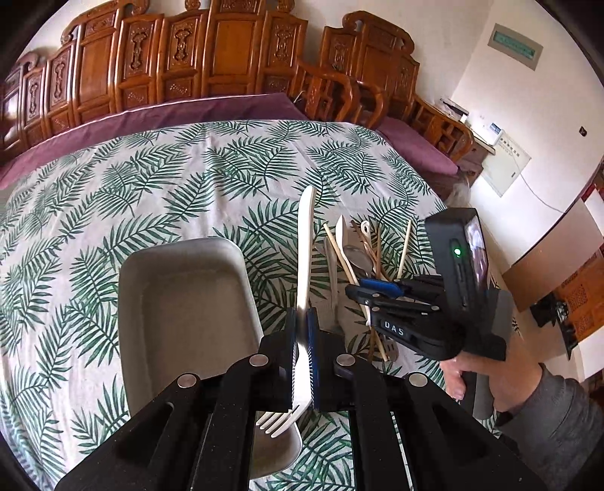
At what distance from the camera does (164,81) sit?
2.277ft

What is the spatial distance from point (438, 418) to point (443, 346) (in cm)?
10.3

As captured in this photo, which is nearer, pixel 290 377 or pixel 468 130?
pixel 290 377

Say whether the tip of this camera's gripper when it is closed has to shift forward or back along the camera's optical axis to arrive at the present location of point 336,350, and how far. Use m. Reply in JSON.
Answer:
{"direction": "back", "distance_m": 0.042}

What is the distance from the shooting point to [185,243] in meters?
0.202

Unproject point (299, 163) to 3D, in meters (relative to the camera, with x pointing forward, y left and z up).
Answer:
(0.411, 0.005, 0.175)

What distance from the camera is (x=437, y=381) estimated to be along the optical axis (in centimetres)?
22.5

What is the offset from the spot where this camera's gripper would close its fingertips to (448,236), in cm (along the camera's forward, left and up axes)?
(0.1, -9.7, 4.9)

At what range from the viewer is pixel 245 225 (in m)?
0.297

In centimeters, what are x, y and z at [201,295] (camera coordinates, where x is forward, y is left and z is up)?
(22.5, 10.6, -4.0)

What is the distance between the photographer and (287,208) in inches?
13.11

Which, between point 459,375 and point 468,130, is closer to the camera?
point 459,375

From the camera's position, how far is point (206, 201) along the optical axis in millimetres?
305

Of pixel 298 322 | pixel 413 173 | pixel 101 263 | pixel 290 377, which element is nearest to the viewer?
pixel 290 377

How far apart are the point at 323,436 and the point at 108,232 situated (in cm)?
35.8

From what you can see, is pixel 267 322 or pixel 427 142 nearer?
pixel 267 322

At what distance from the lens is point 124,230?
24.6cm

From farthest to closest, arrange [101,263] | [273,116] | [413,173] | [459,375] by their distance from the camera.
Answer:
[273,116] → [413,173] → [101,263] → [459,375]

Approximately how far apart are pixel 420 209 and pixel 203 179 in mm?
410

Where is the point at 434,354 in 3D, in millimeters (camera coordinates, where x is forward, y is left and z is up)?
(141, -98, -73)

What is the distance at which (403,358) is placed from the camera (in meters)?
0.238

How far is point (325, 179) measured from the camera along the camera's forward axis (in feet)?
1.315

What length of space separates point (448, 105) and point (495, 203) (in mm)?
813

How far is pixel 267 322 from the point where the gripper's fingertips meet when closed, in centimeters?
11.1

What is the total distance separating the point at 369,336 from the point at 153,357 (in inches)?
9.11

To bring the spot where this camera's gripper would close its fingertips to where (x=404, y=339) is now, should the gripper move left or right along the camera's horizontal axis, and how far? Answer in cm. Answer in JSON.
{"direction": "right", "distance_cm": 8.1}

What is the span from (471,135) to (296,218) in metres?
1.197
